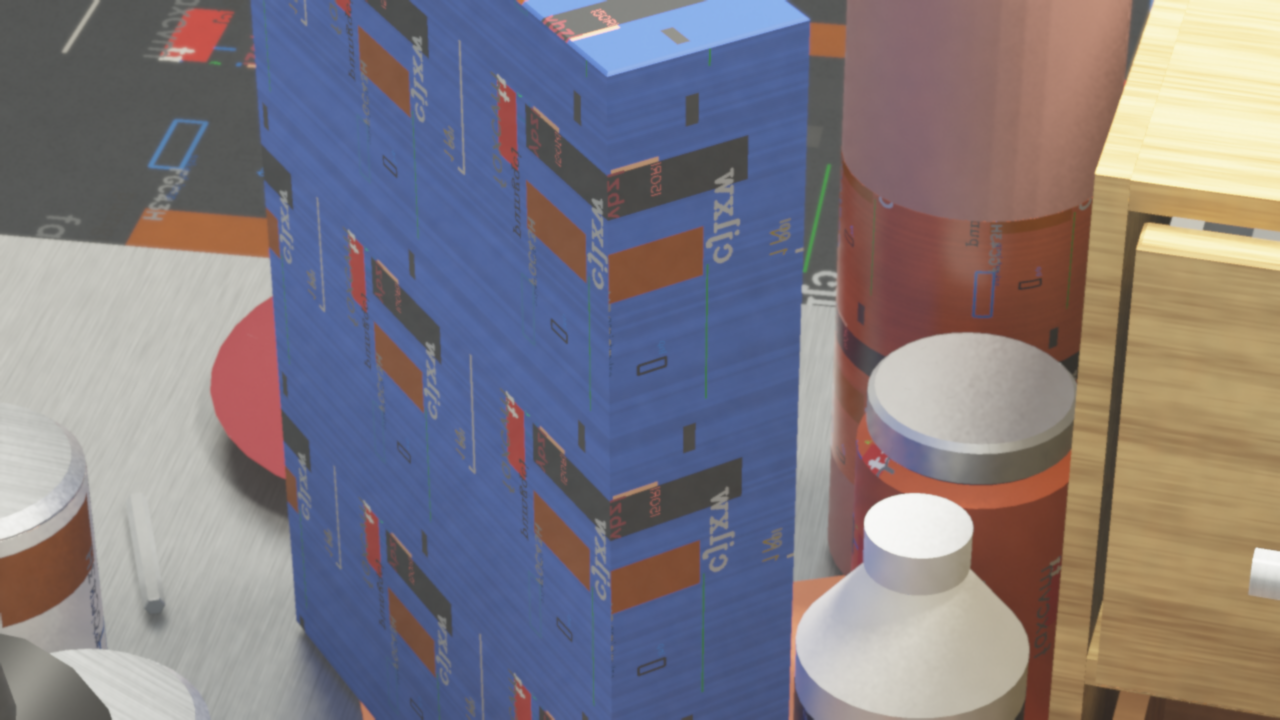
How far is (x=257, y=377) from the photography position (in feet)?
4.02

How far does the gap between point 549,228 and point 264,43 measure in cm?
17.8

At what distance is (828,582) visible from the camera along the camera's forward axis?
113.9 centimetres

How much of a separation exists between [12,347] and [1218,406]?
59.8cm

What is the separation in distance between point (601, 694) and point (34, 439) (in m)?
0.22

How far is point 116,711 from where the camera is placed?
914 mm

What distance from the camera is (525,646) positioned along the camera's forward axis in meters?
0.94

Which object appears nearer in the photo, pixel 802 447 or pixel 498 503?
pixel 498 503

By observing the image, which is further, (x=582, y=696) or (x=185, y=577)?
(x=185, y=577)

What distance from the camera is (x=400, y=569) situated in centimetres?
101.7

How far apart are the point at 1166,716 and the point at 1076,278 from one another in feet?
0.51

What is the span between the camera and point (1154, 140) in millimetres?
800

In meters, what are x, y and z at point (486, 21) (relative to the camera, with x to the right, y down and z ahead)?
(-0.039, -0.086, 0.848)

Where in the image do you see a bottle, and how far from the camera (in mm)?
[911,628], 932 mm

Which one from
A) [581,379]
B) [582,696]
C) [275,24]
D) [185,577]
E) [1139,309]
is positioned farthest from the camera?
[185,577]

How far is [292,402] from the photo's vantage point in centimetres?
106.1

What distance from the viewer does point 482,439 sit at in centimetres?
93.0

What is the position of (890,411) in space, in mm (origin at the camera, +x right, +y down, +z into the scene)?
(75, 15, 1004)
